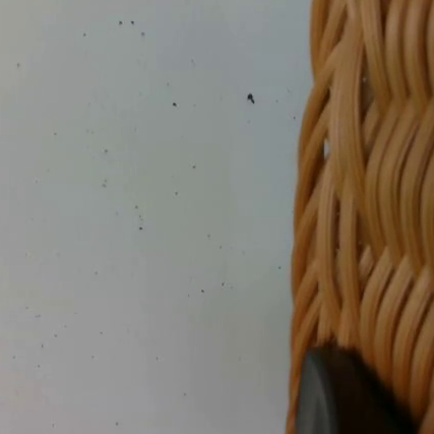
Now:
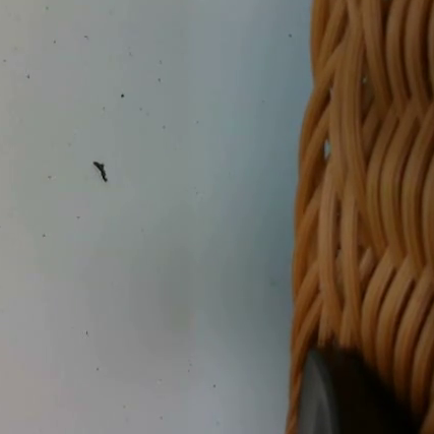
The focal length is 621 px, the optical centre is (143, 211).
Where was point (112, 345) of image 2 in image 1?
hidden
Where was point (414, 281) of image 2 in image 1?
on the gripper
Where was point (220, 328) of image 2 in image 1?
hidden
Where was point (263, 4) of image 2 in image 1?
out of view
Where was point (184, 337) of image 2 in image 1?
hidden
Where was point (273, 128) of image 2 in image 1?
out of view
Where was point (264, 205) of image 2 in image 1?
out of view
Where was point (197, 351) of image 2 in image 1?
hidden
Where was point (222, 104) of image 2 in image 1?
out of view
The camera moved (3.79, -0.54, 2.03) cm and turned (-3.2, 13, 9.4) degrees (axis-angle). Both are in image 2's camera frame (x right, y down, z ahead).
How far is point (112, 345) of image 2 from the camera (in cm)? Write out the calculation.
Match in image 1: hidden, so can't triangulate
Estimated depth ≈ 26.5 cm
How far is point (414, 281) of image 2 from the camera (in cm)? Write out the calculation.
Match in image 1: it moves with the camera, so can't triangulate
Estimated depth ≈ 8.2 cm
